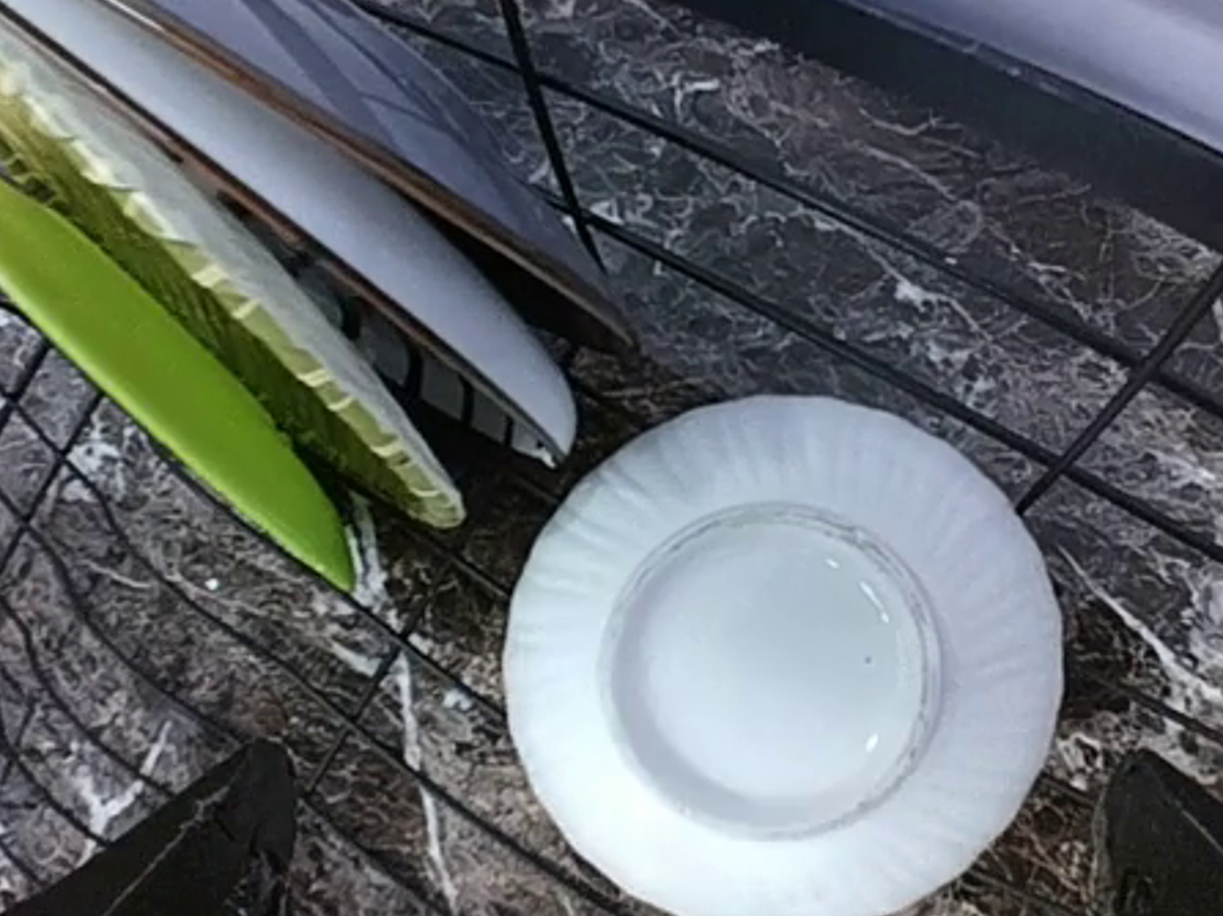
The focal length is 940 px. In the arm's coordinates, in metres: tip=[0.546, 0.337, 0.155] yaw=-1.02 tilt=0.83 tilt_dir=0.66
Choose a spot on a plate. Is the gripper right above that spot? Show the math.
Plate: pixel (78, 297)
Spot straight below the gripper: (768, 747)
Gap right in the image: about -0.108 m
Gap up in the image: about 0.071 m
Image right, in the arm's axes = (cos(yaw), sin(yaw)) = (cos(-1.02), sin(-1.02)) = (0.523, -0.852)
Image up, in the arm's axes = (-sin(yaw), cos(yaw)) = (0.852, 0.523)
Move = gap right * image right + gap up * image up = -0.108 * (0.523, -0.852) + 0.071 * (0.852, 0.523) = (0.004, 0.129) m
Target = tip + move = (0.546, 0.337) + (0.004, 0.129) = (0.550, 0.466) m
Distance to move = sqrt(0.004^2 + 0.129^2) = 0.129 m
Lined up (within 0.02 m)? 0.129 >= 0.02, so no
